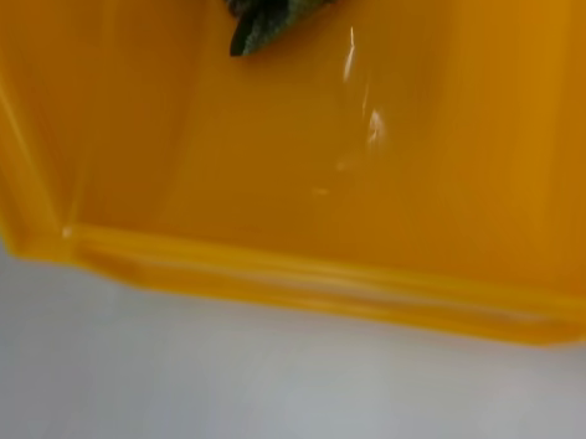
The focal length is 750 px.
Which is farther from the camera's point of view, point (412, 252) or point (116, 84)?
point (412, 252)

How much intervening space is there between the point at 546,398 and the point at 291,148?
0.101m

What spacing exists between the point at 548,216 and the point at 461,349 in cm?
4.4

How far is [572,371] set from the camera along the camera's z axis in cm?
20.4

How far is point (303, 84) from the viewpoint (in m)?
0.228

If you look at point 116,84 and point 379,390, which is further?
point 379,390

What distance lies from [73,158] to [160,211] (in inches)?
2.22

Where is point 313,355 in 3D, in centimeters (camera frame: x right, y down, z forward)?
(0.6, 3.9, 21.3)

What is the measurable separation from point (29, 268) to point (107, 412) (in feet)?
0.162

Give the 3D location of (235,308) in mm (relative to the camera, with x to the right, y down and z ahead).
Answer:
(-17, 26, 218)

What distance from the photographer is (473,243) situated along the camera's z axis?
0.693ft

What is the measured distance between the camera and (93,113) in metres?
0.168

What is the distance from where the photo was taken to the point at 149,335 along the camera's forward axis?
0.718 feet

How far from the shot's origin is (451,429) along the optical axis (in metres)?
0.204

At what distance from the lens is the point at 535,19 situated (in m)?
0.225

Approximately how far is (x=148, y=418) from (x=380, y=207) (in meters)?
0.089

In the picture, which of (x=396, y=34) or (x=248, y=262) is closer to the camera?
(x=248, y=262)

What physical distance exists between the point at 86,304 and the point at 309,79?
0.309ft

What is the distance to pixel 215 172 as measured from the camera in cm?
22.5

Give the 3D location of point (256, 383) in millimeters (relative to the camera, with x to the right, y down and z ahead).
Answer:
(-10, 47, 212)

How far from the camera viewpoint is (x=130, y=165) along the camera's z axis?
0.193 m
